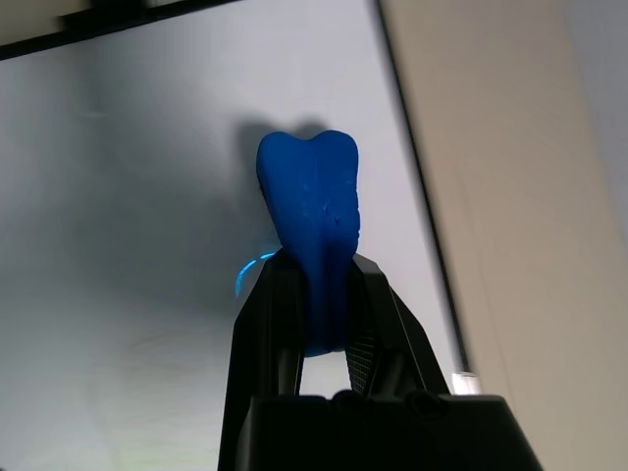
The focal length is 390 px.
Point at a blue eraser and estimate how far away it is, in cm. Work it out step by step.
Position in the image: (312, 210)
Endpoints: (307, 140), (310, 356)
Apparent size = √((310 − 307)² + (356 − 140)²) = 216 px
Physical size ≈ 6.8 cm
Distance from the camera = focal length × physical size ÷ apparent size = 390 × 6.8 ÷ 216 = 12.3 cm
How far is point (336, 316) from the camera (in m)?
0.12
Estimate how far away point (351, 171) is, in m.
0.13
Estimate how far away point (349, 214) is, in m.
0.12
